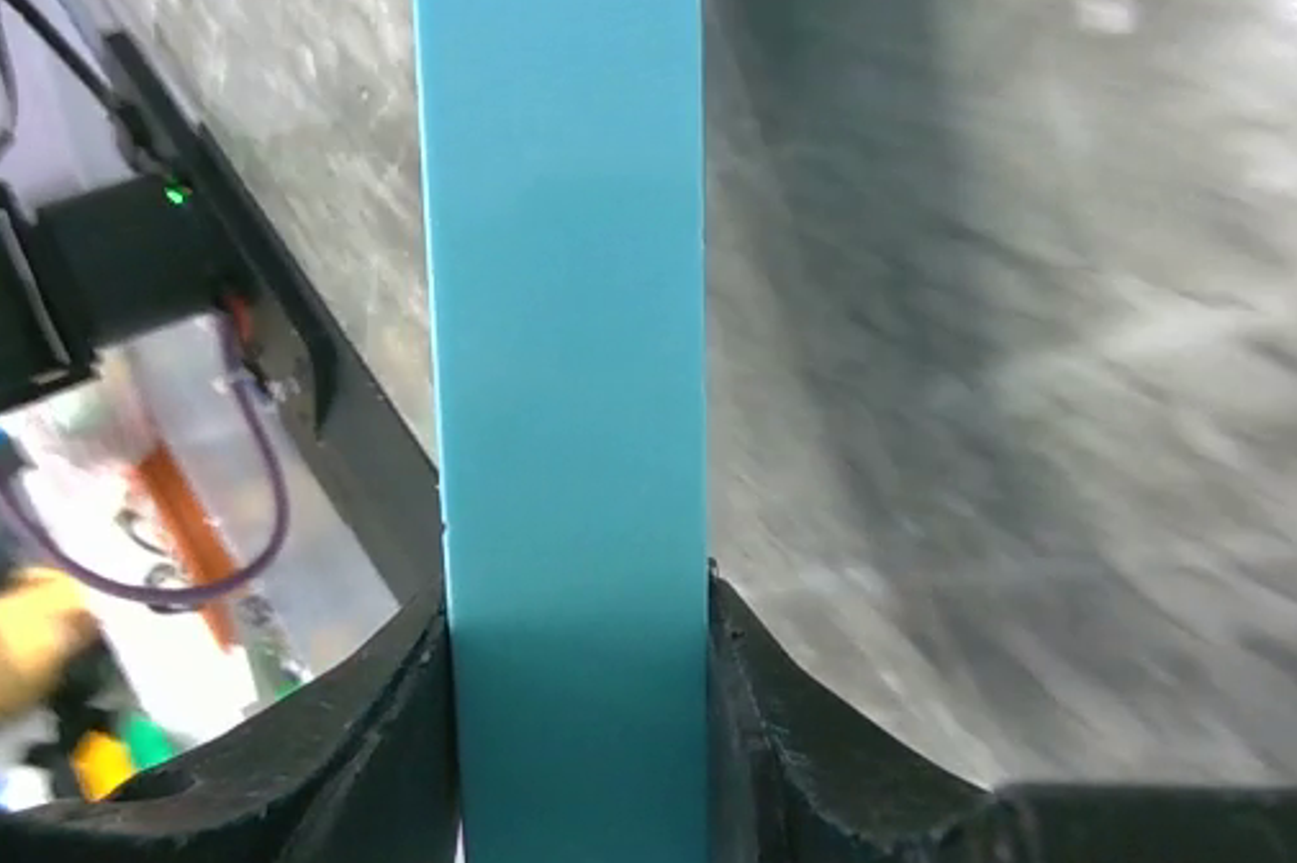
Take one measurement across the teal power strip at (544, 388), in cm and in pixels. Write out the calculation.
Actual span: about 3.0 cm
Opposite edges: (437, 389), (702, 387)
Span in the image = sqrt((702 - 437)^2 + (389 - 387)^2) = 265 px
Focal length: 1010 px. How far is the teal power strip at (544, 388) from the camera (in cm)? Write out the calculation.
Depth = focal length * actual span / span in the image = 1010 * 3.0 / 265 = 11.4 cm
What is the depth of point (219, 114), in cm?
38.5
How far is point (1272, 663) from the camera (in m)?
0.125
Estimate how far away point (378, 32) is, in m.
0.247
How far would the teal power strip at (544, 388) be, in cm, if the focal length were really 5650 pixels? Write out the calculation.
Depth = focal length * actual span / span in the image = 5650 * 3.0 / 265 = 64.0 cm
